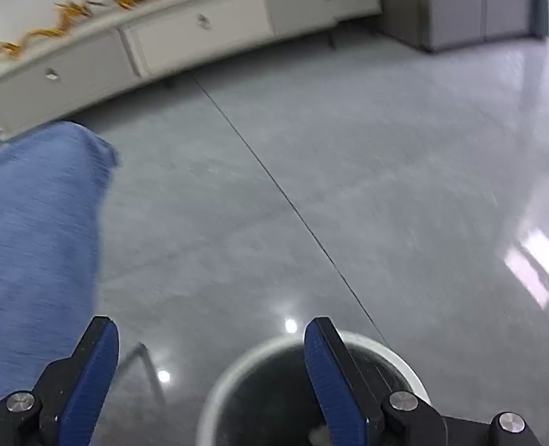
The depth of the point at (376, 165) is 108.1 centimetres.
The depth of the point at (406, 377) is 39.6 centimetres.
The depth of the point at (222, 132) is 130.9 centimetres.
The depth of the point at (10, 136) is 133.4 centimetres.
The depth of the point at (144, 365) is 73.2 centimetres.
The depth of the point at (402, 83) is 140.6 centimetres.
